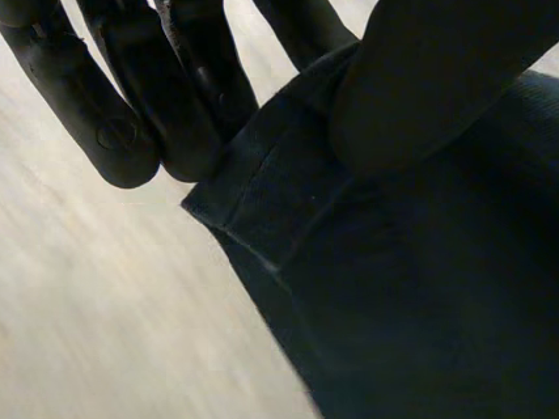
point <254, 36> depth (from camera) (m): 0.74
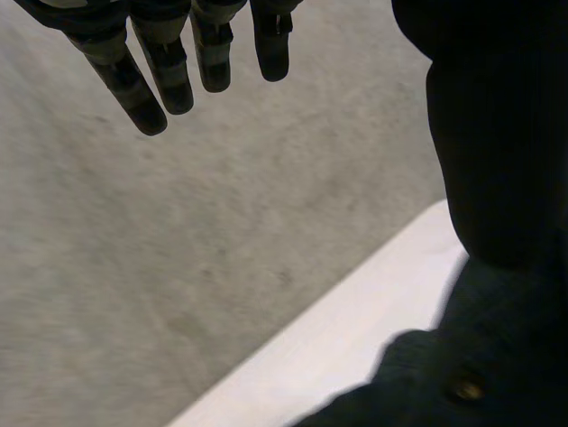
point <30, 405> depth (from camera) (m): 0.43
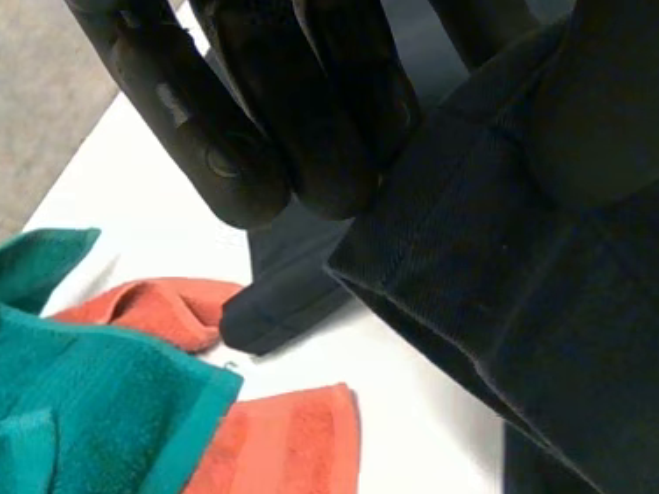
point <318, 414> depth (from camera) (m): 0.31
